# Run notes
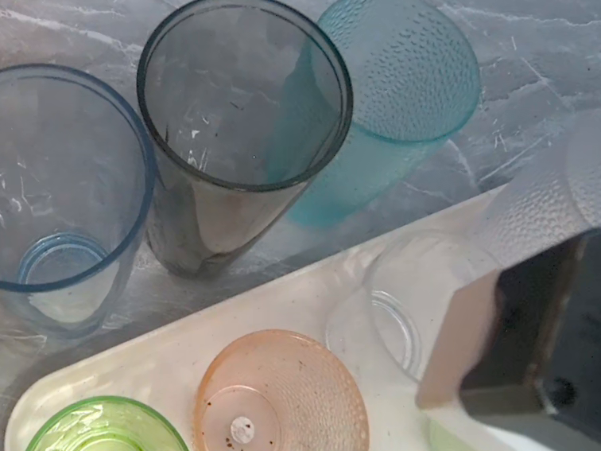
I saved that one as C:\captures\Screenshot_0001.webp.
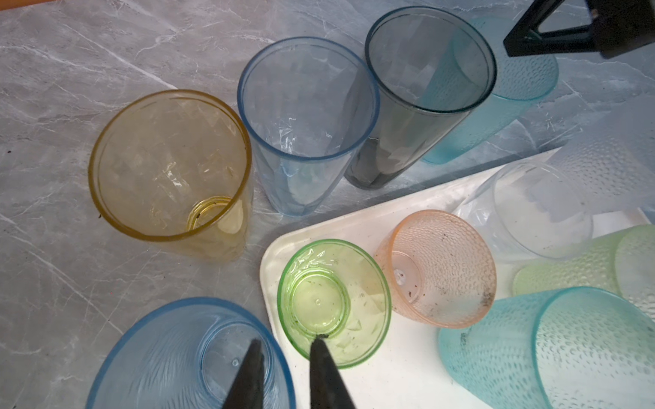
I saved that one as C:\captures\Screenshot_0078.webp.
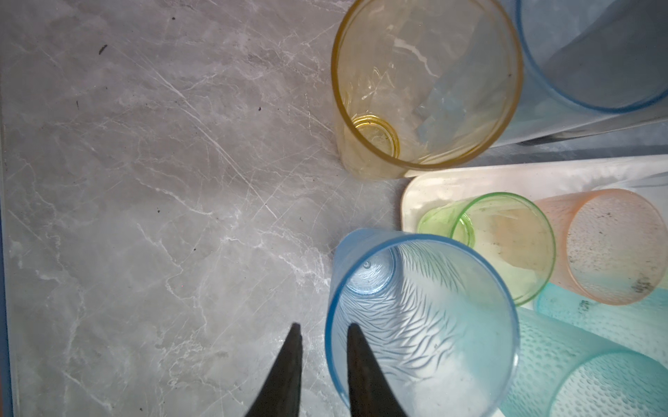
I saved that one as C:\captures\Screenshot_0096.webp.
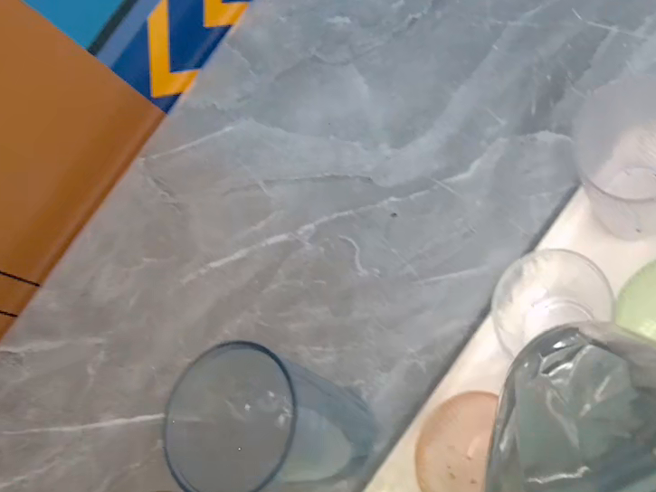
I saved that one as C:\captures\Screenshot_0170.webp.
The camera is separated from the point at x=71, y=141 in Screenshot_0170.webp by 64 cm.
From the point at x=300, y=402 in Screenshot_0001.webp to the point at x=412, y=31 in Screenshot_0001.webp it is 18 cm.
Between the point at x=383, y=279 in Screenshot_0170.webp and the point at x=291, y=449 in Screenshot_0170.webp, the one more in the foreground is the point at x=291, y=449 in Screenshot_0170.webp.
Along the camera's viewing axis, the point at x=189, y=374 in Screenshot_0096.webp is 24 cm out.
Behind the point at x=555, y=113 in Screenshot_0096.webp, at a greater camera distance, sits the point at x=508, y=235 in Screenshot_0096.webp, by 8 cm.
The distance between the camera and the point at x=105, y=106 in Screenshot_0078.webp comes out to 29 cm.
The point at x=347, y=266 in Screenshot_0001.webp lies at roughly 35 cm from the camera.
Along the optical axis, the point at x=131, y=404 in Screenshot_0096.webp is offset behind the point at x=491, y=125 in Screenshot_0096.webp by 13 cm.
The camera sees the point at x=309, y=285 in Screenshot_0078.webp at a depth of 26 cm.
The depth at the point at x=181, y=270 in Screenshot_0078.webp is 25 cm.
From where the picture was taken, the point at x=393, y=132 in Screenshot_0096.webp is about 23 cm away.
